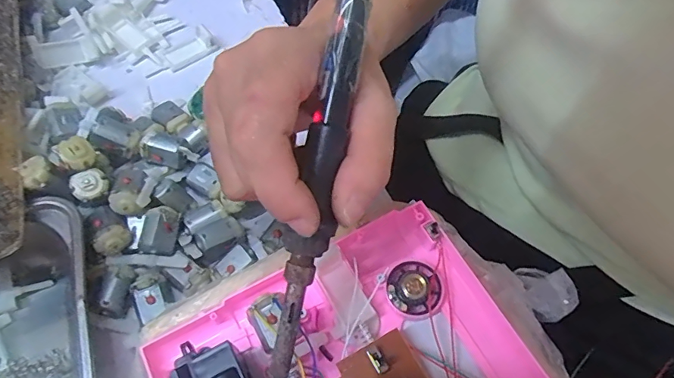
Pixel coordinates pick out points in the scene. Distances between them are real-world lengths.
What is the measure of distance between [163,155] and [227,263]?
3.23 inches

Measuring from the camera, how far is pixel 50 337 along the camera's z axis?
25.1cm

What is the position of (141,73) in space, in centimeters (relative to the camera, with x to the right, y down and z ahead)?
(-15.1, -8.9, 35.5)

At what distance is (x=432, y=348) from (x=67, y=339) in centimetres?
19.6

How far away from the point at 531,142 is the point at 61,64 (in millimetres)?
331

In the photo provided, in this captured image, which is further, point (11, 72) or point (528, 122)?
point (11, 72)

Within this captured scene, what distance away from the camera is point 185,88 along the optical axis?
1.145 feet

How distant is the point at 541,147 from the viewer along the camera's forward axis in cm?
24.6

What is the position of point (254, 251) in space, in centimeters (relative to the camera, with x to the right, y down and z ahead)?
(-4.8, 3.7, 27.1)

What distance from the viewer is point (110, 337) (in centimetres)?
25.6

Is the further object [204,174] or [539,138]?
[204,174]

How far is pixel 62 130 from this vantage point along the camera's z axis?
0.921 ft

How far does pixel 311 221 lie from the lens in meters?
0.174

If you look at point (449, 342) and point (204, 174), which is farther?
point (204, 174)

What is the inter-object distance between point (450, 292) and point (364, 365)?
0.200 ft

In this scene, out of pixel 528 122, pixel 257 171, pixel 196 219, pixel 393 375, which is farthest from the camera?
pixel 196 219

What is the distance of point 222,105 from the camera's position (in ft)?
0.636

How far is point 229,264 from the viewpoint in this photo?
0.266 meters

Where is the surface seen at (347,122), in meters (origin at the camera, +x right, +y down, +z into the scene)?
(0.005, -0.028, 0.191)

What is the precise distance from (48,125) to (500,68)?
27.2 cm

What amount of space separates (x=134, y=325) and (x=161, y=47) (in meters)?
0.219

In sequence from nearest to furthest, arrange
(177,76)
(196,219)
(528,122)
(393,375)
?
1. (393,375)
2. (528,122)
3. (196,219)
4. (177,76)

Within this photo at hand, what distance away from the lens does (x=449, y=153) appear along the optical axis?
378 mm
